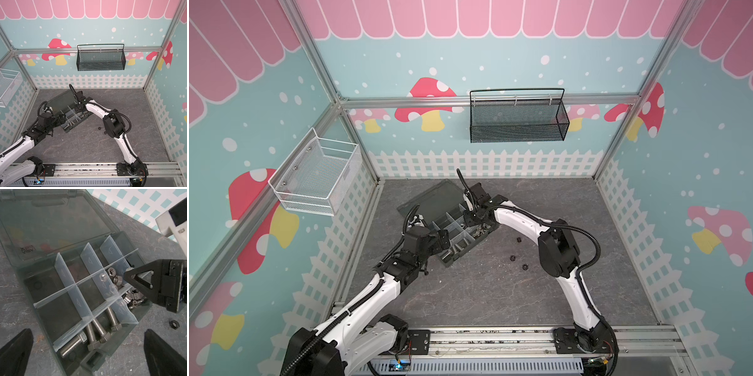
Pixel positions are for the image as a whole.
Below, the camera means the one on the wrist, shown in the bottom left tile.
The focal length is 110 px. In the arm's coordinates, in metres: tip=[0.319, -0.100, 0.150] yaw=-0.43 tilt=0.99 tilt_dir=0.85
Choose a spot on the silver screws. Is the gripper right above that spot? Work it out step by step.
Silver screws: pixel (99, 330)
Spot straight below the gripper: (55, 334)
Offset right in the image ≈ 0.084 m
Offset up in the image ≈ 0.007 m
Image right, in the arm's axes = (cos(yaw), sin(yaw)) = (cos(-0.43), sin(-0.43)) = (0.909, -0.417)
Image up, in the arm's axes = (-sin(yaw), cos(yaw)) = (0.417, 0.909)
Move = offset right · image right + offset up · image up = 0.084 · (0.909, -0.417) + 0.007 · (0.417, 0.909) = (0.079, -0.029) m
New position = tip + move = (0.319, -0.100) + (0.079, -0.029) = (0.398, -0.129) m
Length of the move = √(0.079² + (-0.029)²) = 0.084 m
Lined up (within 0.02 m)? 0.084 ≥ 0.02, so no
